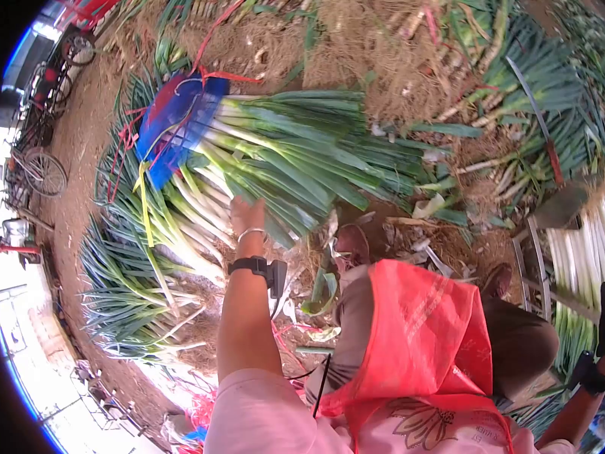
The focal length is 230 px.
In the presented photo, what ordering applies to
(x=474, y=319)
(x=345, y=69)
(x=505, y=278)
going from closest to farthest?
(x=474, y=319)
(x=345, y=69)
(x=505, y=278)

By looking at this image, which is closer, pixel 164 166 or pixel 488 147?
pixel 488 147

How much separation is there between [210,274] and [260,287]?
48.0 centimetres

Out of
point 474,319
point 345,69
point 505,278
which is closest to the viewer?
point 474,319

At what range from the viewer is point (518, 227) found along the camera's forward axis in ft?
1.769

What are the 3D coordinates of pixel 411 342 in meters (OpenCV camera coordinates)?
(0.125, 0.140, 0.231)

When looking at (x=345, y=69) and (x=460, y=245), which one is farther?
(x=460, y=245)

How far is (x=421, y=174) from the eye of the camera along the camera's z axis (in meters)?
0.614

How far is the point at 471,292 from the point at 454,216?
0.435 metres

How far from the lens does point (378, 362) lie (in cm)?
15.0

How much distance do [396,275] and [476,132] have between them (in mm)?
581

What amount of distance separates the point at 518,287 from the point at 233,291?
36.97 inches

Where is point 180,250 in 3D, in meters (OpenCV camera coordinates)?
(-0.452, 0.087, 0.772)

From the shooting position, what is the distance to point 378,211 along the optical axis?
2.165ft

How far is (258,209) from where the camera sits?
18.81 inches

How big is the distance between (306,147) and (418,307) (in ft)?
1.562

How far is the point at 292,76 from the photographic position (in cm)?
66.2

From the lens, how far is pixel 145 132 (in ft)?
1.997

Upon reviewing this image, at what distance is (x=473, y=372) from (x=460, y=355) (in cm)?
4.5

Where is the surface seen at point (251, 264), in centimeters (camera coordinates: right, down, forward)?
(-8.5, 6.2, 38.0)

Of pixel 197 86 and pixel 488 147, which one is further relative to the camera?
pixel 197 86

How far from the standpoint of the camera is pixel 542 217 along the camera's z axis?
1.684 feet

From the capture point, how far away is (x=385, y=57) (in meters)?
0.418
